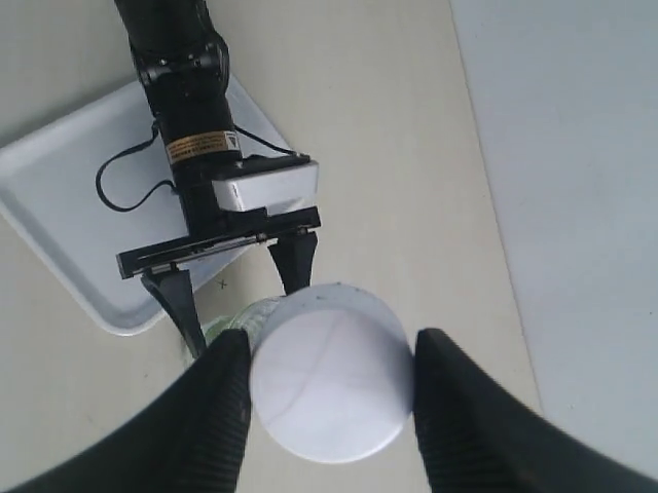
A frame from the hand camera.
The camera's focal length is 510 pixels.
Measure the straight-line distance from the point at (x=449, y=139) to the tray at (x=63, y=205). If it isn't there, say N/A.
46.7 centimetres
